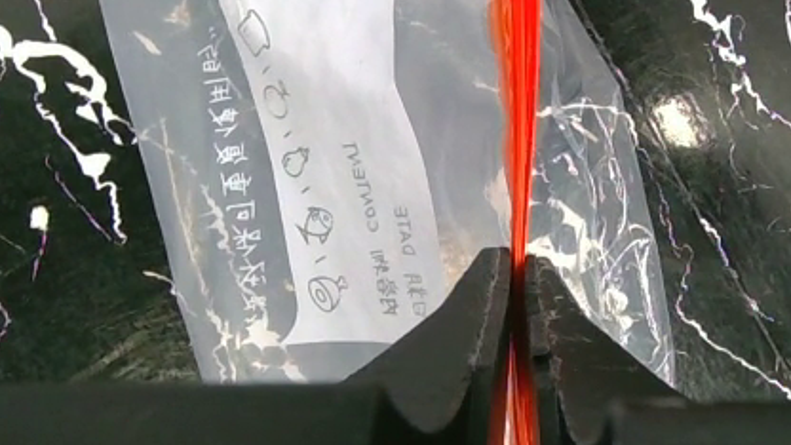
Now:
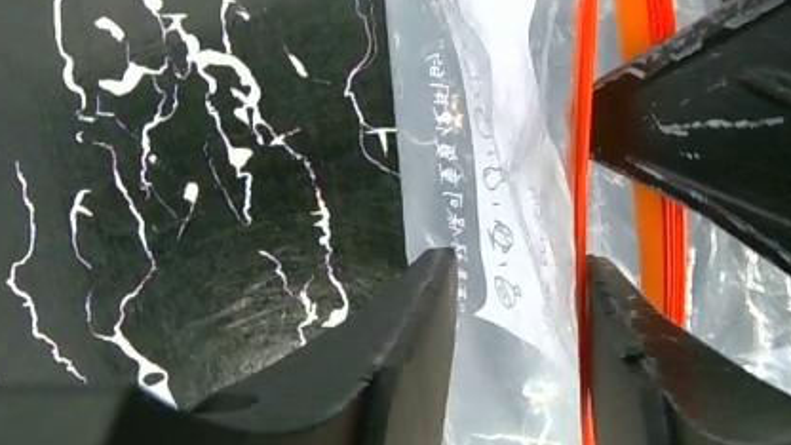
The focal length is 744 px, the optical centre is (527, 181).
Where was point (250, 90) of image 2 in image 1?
[91, 81]
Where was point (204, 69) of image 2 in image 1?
[24, 65]
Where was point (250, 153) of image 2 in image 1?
[107, 157]
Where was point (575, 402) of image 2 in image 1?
hidden
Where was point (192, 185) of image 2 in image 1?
[40, 209]
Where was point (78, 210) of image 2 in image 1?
out of view
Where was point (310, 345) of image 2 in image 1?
on the gripper
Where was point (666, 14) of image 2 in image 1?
moved
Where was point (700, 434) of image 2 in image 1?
on the gripper
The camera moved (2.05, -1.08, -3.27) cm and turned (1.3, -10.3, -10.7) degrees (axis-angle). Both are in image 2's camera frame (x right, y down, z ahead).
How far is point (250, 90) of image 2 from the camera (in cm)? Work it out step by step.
Same point in image 1: (91, 81)
Lens distortion: small
With the camera's turn undone = (91, 81) rotated by (-1.3, 10.3, 10.7) degrees = (277, 45)
Shift in y = 45 - 90 = -45 px
Pixels from centre = 45 - 181 = -136 px
Depth = (focal length * move down - pixels from centre * move ahead) / shift = (744 * (-1.08) - (-136) * (-3.27)) / (-45) = (-803.52 - 444.72) / (-45) = -1248.24 / (-45) = 27.7 cm
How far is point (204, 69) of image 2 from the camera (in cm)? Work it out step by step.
Same point in image 1: (24, 65)
Lens distortion: small
With the camera's turn undone = (24, 65) rotated by (-1.3, 10.3, 10.7) degrees = (225, 21)
Shift in y = 21 - 69 = -48 px
Pixels from centre = 21 - 181 = -160 px
Depth = (focal length * move down - pixels from centre * move ahead) / shift = (744 * (-1.08) - (-160) * (-3.27)) / (-48) = (-803.52 - 523.2) / (-48) = -1326.72 / (-48) = 27.6 cm
